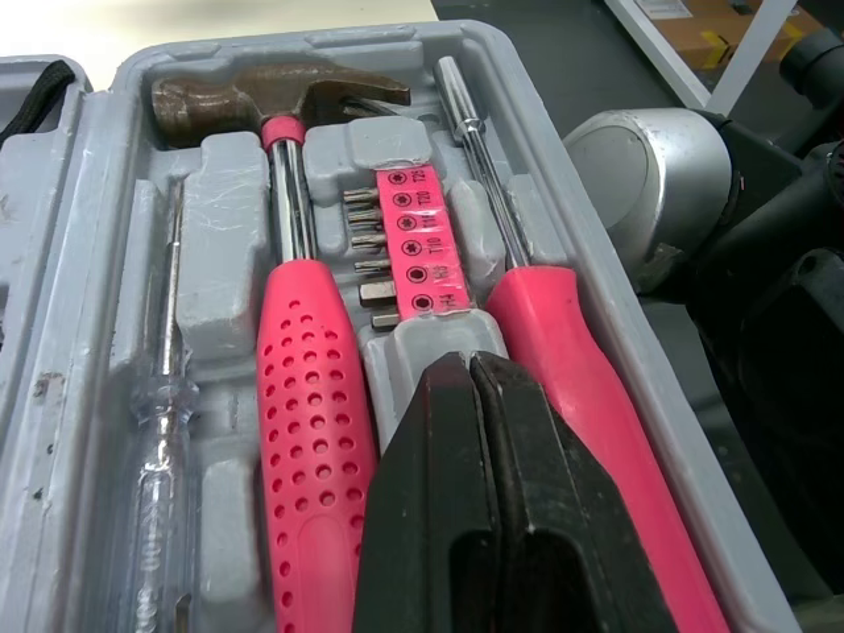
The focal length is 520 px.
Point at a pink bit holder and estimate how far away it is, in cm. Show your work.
Position in the image: (420, 259)
Endpoints: (386, 246), (452, 234)
Apparent span = sqrt((452 - 386)**2 + (246 - 234)**2) = 67 px
True span ~ 1.6 cm
Distance = focal length * true span / apparent span = 520 * 1.6 / 67 = 12.4 cm
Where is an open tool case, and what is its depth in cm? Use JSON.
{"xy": [53, 343], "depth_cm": 10.1}
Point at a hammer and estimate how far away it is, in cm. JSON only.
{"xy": [305, 396], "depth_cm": 9.9}
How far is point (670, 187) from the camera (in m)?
0.226
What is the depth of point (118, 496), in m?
0.094
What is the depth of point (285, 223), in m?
0.127
